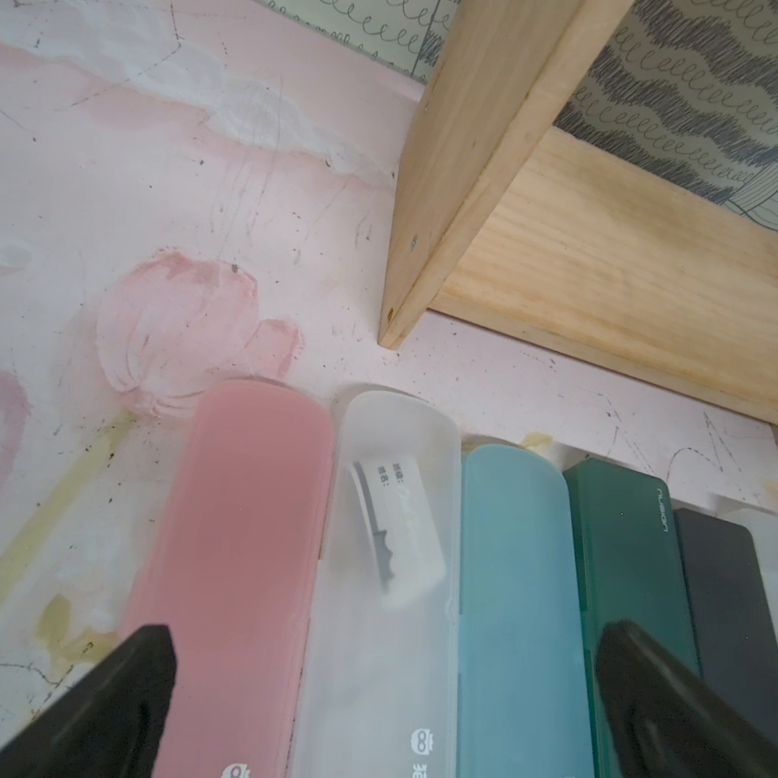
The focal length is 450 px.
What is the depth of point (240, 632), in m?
0.201
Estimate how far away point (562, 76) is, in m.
0.157
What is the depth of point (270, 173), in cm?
33.8
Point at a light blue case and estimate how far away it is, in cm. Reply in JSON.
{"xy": [522, 684], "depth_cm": 23.4}
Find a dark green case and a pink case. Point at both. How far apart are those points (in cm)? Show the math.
Dark green case: pixel (620, 506), depth ≈ 29.3 cm
Pink case: pixel (226, 575), depth ≈ 20.7 cm
Difference across the image ≈ 22.5 cm
Depth difference = 29.3 - 20.7 = 8.6 cm
Total distance = √(difference across the image² + depth difference²) = √(22.5² + 8.6²) = 24.1 cm
